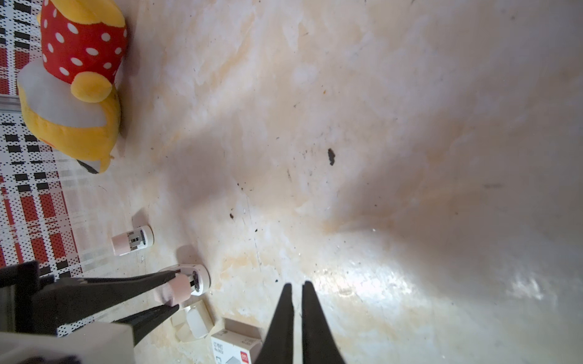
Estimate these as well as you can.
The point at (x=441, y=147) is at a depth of 3 inches.
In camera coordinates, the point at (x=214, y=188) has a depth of 7 inches.
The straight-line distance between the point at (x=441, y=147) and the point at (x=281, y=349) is 4 inches.
